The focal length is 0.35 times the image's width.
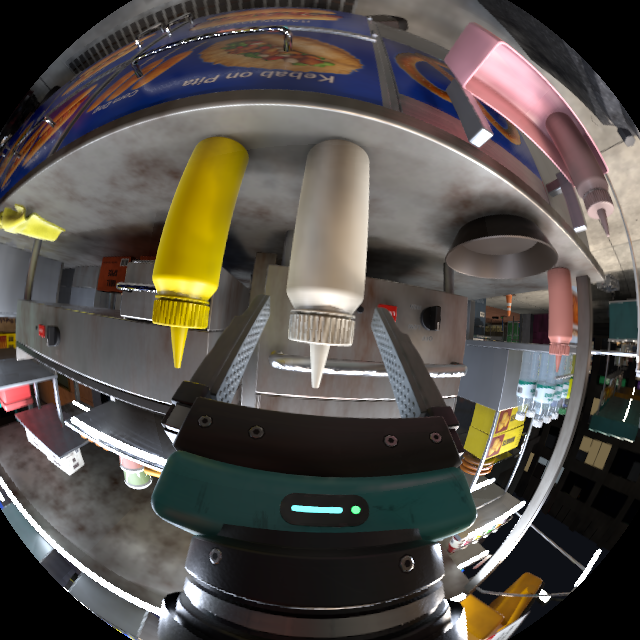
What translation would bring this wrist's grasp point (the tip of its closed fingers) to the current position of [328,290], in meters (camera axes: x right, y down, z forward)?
(0.004, -0.012, -0.029)

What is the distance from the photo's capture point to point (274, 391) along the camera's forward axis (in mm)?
327

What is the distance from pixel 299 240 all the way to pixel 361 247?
44 millimetres

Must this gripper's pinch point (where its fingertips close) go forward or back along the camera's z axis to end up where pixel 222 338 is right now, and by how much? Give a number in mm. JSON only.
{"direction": "back", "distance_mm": 62}

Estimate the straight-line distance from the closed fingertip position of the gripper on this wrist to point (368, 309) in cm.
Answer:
19.5

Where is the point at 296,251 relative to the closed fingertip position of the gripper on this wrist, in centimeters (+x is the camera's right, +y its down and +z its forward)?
(-1.8, -4.1, -1.7)

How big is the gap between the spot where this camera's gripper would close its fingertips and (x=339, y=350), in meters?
0.18

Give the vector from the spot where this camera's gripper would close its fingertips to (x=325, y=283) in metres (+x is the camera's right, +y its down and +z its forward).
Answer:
(0.002, -0.016, -0.029)

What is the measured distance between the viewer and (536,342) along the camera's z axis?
4.75m

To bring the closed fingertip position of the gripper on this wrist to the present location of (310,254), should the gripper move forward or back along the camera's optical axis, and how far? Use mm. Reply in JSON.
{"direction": "back", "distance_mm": 26}

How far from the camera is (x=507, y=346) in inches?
19.06

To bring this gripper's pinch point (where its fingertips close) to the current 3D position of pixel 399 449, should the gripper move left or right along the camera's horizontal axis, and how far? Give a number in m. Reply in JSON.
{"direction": "right", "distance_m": 0.020}

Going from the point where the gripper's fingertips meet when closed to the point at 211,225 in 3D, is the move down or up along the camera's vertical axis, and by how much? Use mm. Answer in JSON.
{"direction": "up", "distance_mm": 64}

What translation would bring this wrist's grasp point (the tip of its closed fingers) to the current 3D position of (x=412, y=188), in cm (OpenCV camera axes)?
(9.9, -13.6, 3.2)

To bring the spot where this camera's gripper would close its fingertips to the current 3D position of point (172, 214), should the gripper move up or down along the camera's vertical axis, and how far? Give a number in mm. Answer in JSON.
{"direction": "up", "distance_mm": 74}

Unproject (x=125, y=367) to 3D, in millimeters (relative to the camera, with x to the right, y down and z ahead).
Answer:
(-311, 76, 257)

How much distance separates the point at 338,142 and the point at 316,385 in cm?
19.7

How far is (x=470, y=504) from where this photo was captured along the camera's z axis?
3.3 cm

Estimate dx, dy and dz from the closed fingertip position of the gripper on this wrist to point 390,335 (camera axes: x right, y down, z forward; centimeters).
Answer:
(4.1, 1.6, -3.9)
